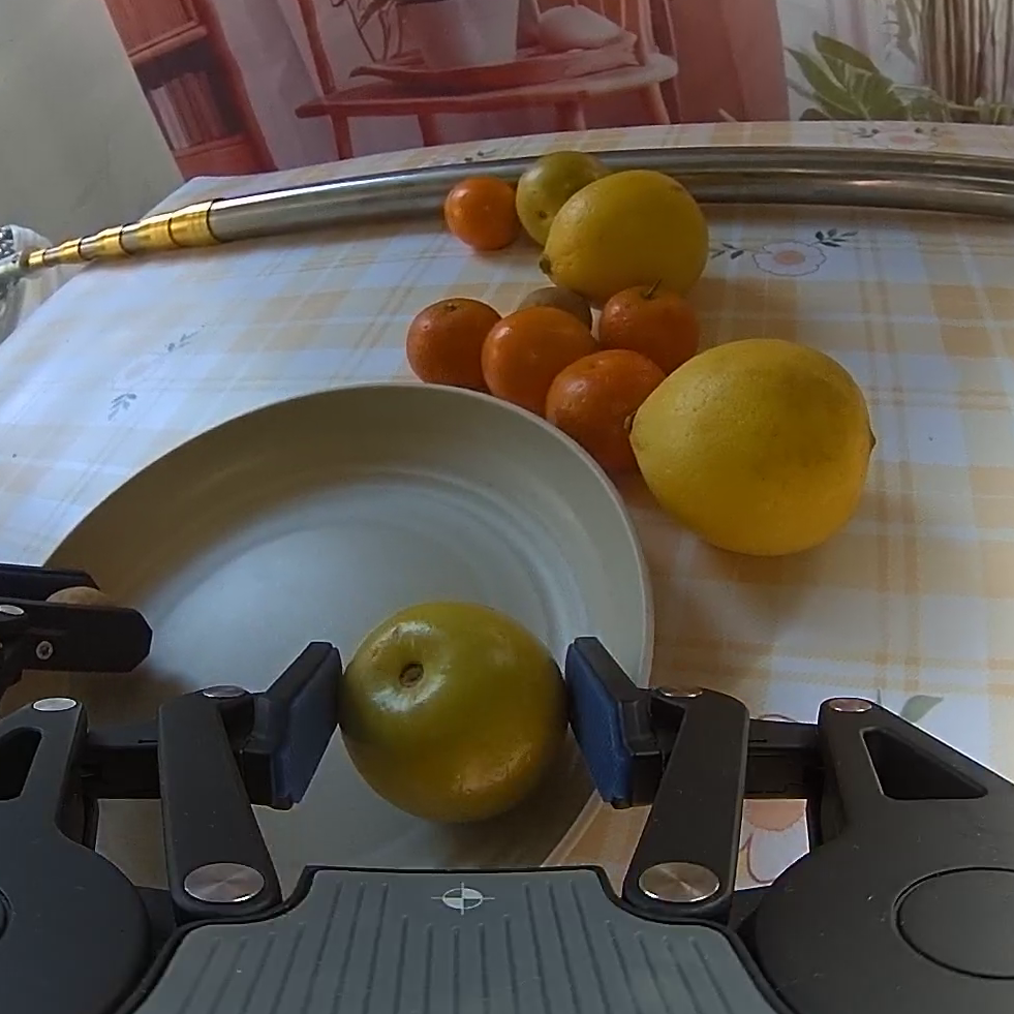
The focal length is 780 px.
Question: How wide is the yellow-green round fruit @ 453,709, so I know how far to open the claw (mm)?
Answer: 38 mm.

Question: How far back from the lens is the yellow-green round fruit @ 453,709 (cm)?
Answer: 12.1 cm.

